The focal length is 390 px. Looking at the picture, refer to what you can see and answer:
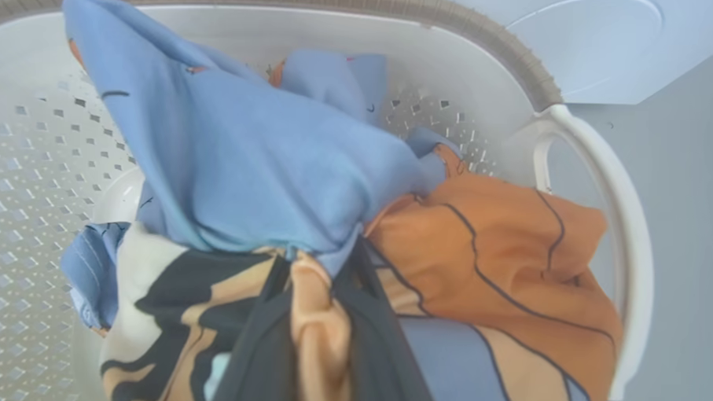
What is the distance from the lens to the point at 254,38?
18.0 centimetres

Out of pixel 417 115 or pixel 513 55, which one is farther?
pixel 417 115

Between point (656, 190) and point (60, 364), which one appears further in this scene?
point (656, 190)

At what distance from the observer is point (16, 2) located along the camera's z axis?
5.67 inches

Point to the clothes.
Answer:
[255,161]

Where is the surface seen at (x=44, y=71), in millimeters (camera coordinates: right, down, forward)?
(-149, -61, 171)

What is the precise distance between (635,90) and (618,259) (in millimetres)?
214

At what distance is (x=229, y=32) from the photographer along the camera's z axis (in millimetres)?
175

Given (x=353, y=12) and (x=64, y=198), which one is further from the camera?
(x=64, y=198)

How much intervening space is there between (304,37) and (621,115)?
259 mm

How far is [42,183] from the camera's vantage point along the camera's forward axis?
0.201 meters

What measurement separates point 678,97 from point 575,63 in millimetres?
139

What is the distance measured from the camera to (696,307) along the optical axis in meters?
0.272

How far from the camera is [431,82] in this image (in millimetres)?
196

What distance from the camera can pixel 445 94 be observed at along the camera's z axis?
0.197 metres

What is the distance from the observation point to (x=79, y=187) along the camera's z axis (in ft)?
0.727

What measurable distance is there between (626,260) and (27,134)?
0.867 feet

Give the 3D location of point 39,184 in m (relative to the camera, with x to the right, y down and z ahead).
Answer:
(-0.171, -0.008, 0.199)
